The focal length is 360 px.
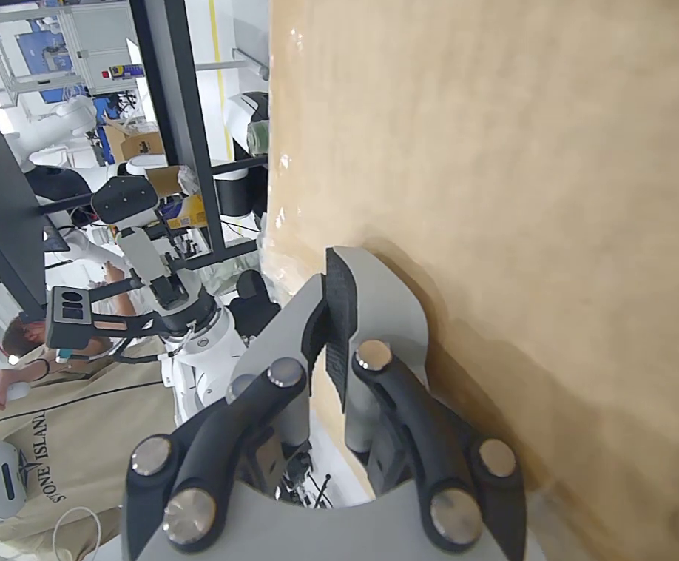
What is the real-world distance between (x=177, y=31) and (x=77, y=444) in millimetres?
952

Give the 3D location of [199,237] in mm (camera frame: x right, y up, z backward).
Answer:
(-289, 79, -727)

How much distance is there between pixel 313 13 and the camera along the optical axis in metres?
0.096

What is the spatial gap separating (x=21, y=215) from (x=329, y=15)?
814mm

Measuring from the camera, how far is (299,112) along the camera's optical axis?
0.121 m

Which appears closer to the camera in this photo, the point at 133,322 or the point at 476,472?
the point at 476,472

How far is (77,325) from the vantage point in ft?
1.055

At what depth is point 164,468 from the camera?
6.8 centimetres

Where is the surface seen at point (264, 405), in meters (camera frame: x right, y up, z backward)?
(-0.016, -0.027, -0.079)

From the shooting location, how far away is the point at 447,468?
2.56 inches

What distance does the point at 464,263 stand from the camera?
0.274ft

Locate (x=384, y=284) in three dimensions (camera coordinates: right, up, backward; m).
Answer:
(0.012, -0.002, -0.099)

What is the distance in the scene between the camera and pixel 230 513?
2.37 inches

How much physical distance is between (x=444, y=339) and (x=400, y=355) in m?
0.014

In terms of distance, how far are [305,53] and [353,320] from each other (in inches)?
3.30

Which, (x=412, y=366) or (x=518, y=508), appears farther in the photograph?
(x=412, y=366)

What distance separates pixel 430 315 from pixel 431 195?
0.033 metres

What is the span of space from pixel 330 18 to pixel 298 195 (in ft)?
0.213

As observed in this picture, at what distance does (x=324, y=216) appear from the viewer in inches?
5.08

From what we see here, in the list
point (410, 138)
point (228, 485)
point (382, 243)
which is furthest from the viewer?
point (382, 243)

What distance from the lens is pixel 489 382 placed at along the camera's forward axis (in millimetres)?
87

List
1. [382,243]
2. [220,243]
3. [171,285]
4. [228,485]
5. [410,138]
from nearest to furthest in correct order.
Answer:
1. [228,485]
2. [410,138]
3. [382,243]
4. [171,285]
5. [220,243]

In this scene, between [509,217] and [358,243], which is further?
[358,243]
